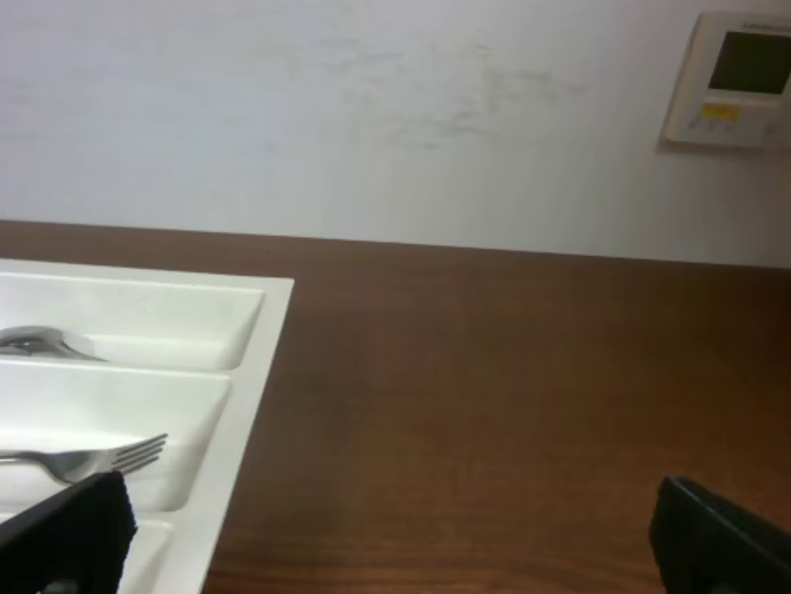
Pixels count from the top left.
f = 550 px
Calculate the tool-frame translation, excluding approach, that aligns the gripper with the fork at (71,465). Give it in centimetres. Left 17.8 centimetres; down 14.0 centimetres
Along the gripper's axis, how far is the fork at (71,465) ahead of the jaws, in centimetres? Around 16.7 centimetres
